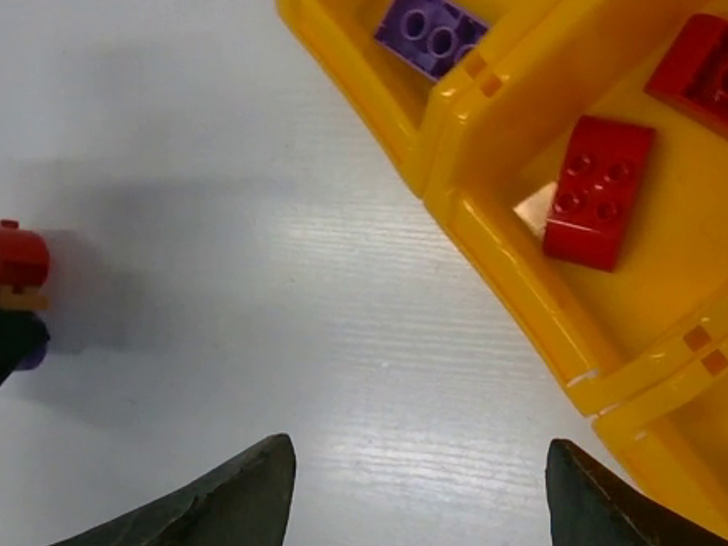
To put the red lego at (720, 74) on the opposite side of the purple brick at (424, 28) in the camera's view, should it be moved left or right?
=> left
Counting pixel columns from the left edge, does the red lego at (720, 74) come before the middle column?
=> no
